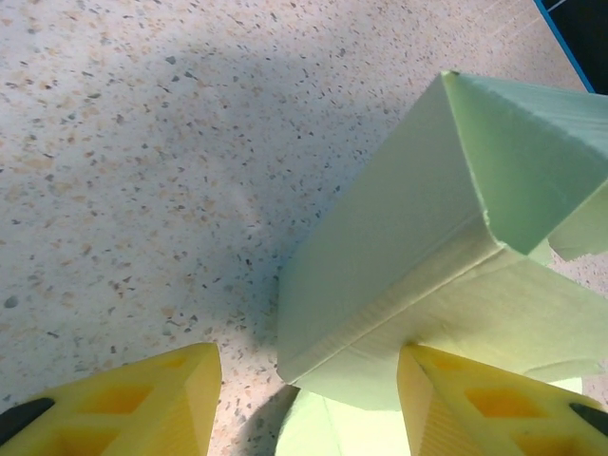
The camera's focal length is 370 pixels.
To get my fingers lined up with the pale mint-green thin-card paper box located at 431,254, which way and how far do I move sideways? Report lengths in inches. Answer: 0.9 in to the right
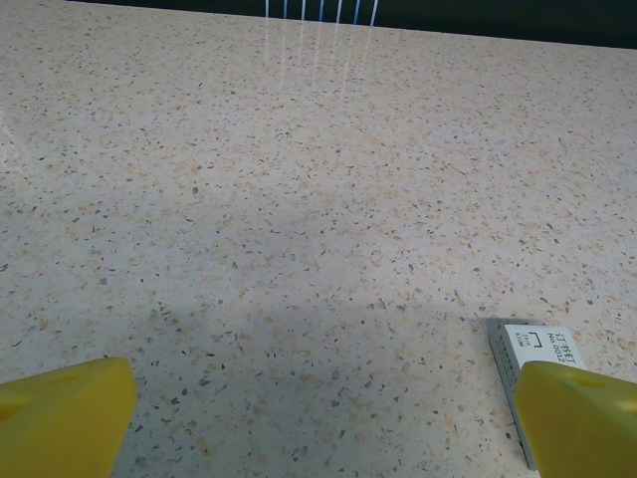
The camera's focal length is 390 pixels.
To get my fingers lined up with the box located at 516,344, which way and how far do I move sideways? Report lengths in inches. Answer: 3.2 in to the right
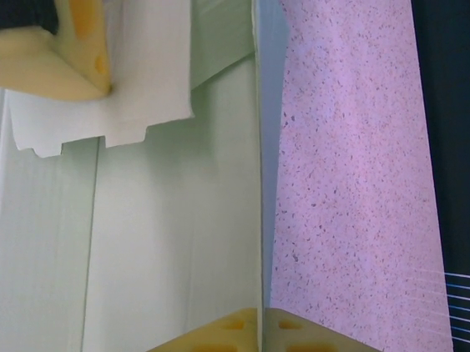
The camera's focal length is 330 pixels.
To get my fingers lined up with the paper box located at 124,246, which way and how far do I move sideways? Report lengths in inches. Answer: 2.4 in to the left
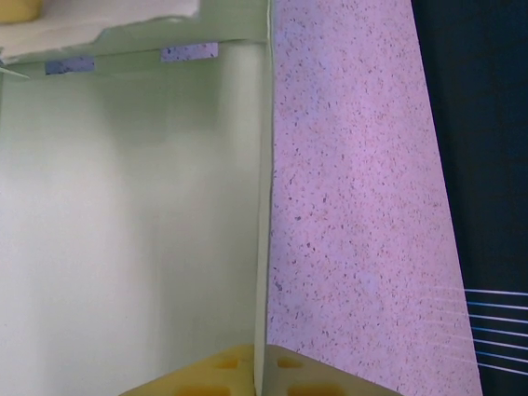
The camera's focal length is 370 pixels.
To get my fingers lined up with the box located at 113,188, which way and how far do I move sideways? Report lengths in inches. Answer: 2.3 in to the left
